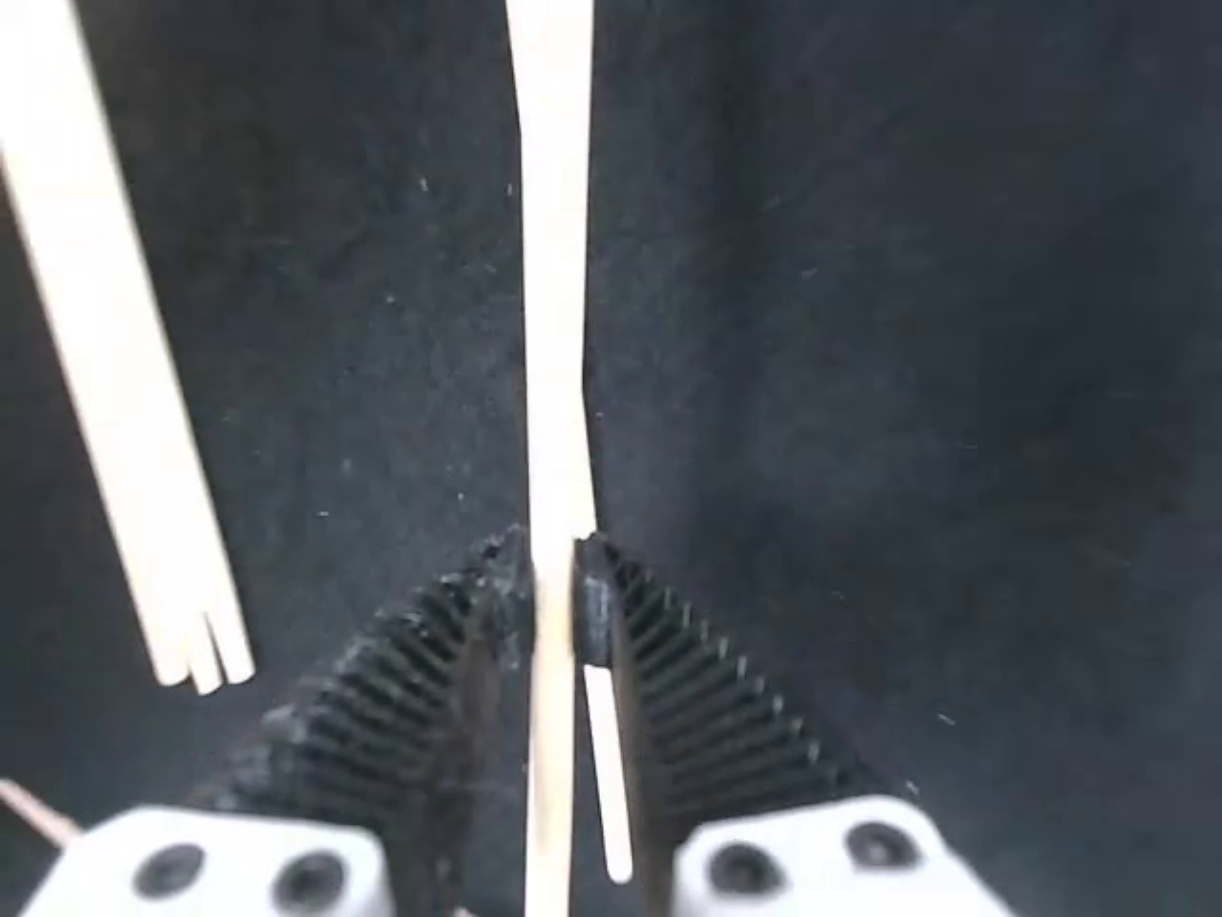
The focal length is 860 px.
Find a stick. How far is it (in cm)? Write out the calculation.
Pixel: (62, 167)
Opposite edges: (59, 358), (160, 330)
Apparent span = √((160 - 59)² + (358 - 330)²) = 105 px
Real span ≈ 2.0 cm
Distance from the camera = focal length × real span / apparent span = 860 × 2.0 / 105 = 16.4 cm
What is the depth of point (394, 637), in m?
0.10
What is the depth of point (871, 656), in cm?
18.5
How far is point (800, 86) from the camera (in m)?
0.15
